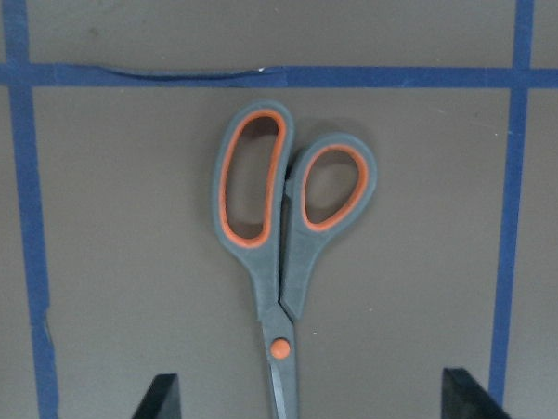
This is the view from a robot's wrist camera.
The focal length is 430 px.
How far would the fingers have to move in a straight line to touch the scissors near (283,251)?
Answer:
My estimate: 0.069 m.
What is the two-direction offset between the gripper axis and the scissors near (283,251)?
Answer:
You'd move 0.009 m left and 0.039 m up.
